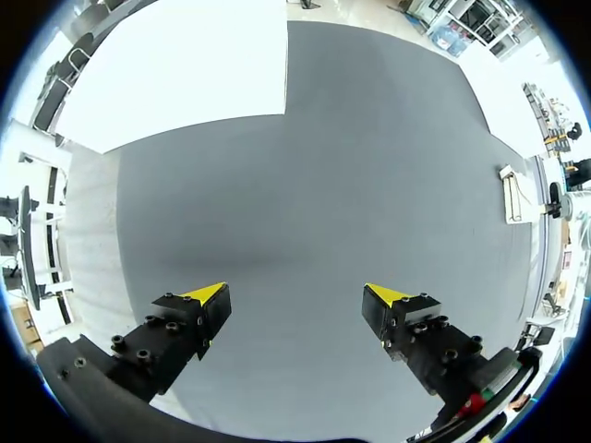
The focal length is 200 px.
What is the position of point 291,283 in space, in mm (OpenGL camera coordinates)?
(-5, -84, -248)

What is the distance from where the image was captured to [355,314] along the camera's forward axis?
25.1 cm

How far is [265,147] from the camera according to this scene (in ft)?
0.84

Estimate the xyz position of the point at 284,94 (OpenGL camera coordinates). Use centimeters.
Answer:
(-1.3, 15.6, -20.7)

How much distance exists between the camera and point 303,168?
258 millimetres

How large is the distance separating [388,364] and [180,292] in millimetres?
367

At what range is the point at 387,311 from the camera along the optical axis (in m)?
0.08

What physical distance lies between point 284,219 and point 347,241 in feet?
0.29

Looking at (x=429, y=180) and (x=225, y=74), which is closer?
(x=225, y=74)

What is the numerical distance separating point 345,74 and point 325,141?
161mm

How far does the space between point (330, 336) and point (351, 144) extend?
0.28 metres

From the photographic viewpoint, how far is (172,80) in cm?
13.5

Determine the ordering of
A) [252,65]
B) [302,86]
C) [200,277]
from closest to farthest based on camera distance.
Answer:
1. [252,65]
2. [200,277]
3. [302,86]

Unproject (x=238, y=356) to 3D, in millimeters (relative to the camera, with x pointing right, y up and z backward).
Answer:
(-86, -208, -236)

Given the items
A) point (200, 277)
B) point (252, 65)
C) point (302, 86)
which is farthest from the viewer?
point (302, 86)

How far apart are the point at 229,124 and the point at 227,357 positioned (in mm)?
356

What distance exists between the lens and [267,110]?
240mm

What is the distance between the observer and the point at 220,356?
0.769 ft

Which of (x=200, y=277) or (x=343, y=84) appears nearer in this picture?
(x=200, y=277)

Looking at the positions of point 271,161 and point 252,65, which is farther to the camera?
point 271,161

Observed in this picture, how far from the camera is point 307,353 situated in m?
0.24

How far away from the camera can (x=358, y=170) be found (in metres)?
0.26
